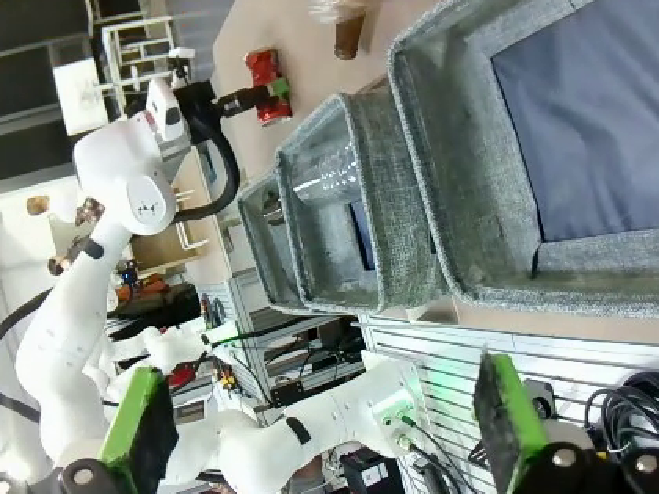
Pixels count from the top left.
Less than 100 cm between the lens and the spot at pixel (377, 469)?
no
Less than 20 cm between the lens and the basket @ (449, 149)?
no
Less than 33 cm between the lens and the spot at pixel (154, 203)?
no
